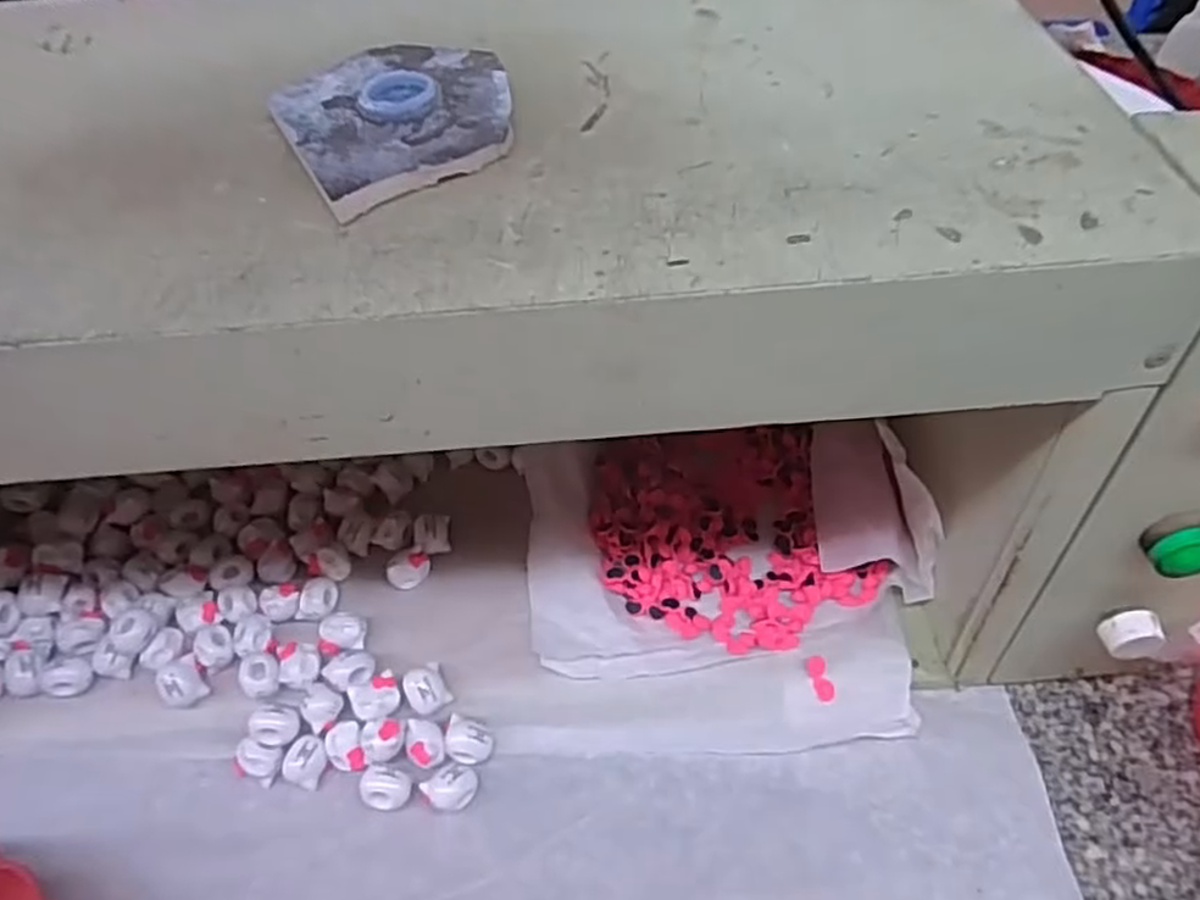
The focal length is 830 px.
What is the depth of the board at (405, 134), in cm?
31.8
